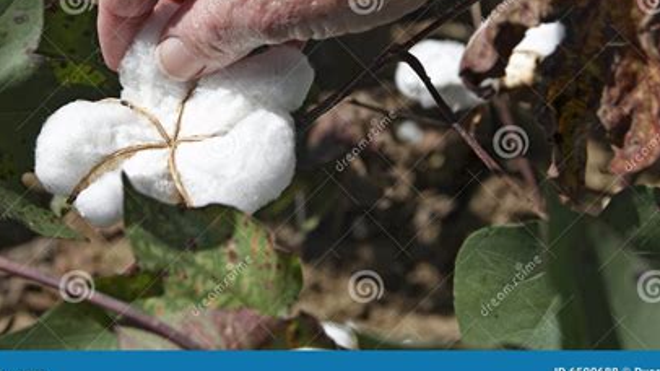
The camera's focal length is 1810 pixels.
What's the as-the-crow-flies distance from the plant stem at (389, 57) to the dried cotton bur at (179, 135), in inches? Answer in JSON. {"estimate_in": 2.9}
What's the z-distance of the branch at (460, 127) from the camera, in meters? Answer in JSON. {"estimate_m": 0.607}
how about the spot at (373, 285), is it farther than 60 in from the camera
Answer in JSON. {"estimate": false}
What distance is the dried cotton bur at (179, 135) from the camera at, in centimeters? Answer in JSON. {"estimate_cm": 56.8}
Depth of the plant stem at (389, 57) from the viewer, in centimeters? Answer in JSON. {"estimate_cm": 58.6}
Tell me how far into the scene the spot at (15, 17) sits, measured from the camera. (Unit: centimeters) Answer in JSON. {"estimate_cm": 57.9}
